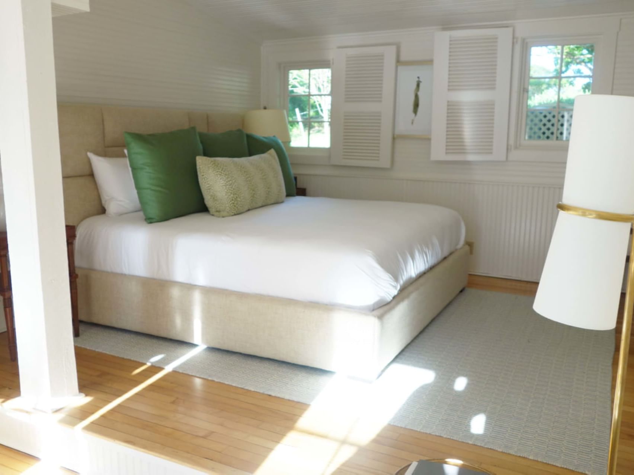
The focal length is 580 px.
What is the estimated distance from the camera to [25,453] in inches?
91.0

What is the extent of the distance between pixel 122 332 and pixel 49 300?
116 cm

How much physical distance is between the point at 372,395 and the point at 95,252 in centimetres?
182

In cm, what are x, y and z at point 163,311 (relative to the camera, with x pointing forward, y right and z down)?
(318, -84, 41)

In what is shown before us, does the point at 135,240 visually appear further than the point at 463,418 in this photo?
Yes

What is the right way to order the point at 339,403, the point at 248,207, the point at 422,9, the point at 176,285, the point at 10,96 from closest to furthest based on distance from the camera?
the point at 10,96 → the point at 339,403 → the point at 176,285 → the point at 248,207 → the point at 422,9

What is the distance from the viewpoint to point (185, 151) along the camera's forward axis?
3.62m

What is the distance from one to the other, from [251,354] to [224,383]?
0.29 meters

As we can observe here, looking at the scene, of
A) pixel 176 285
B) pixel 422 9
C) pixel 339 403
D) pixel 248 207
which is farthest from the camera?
pixel 422 9

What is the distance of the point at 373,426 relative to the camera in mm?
2371

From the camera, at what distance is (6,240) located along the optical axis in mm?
2828

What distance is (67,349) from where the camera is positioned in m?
2.40

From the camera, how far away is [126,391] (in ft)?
8.67

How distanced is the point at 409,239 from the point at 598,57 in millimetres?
2466

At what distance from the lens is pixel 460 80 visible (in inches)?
189

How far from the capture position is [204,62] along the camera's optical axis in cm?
493

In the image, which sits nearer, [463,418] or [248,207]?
[463,418]

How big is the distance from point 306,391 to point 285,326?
338mm

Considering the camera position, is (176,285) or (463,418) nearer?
(463,418)

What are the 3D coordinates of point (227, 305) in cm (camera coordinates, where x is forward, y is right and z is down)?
(297, -46, 35)

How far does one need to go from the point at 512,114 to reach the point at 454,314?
188 cm

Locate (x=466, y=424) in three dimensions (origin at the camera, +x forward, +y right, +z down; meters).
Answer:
(2.39, 0.62, 0.77)

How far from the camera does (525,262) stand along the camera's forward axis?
16.0 feet
